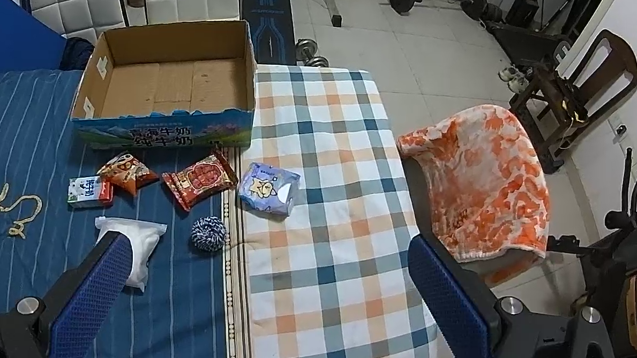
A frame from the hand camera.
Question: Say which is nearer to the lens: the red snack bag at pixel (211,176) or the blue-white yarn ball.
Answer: blue-white yarn ball

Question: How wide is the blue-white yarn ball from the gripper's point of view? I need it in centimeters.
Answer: 5

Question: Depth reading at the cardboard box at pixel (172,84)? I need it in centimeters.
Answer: 70

